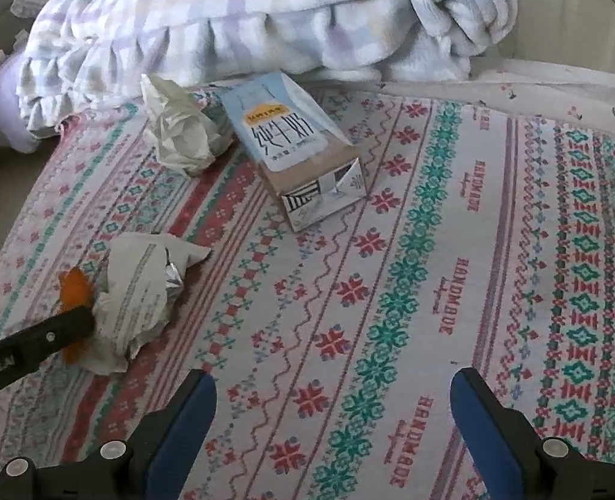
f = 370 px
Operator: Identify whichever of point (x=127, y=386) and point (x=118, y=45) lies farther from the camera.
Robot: Point (x=118, y=45)
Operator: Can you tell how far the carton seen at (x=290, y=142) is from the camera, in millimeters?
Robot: 194 mm
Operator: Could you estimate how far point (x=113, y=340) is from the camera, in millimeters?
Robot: 186 mm
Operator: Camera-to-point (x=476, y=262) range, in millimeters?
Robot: 169 mm
